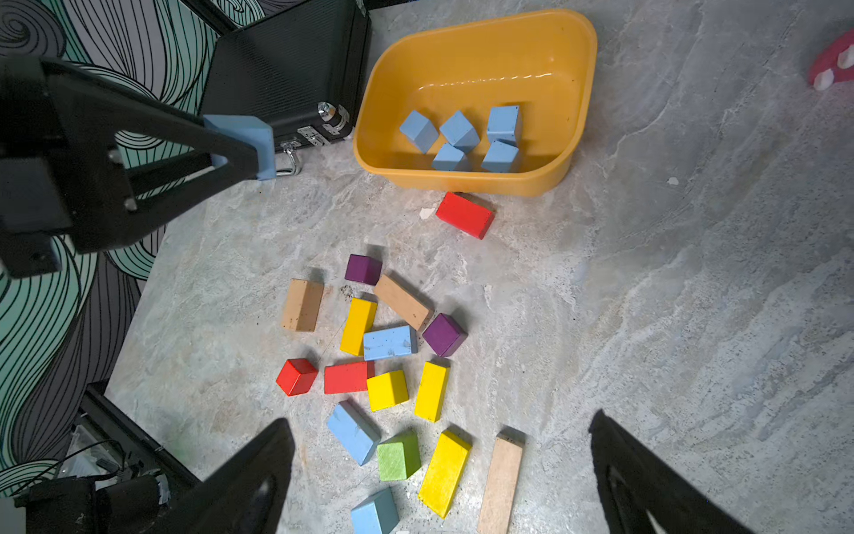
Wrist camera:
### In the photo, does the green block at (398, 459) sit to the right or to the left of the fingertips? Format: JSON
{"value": "left"}

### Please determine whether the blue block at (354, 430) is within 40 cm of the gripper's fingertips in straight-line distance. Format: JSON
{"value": true}

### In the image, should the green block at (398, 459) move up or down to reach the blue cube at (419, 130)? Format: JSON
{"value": "up"}

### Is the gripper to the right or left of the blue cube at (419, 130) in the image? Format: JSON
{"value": "right"}

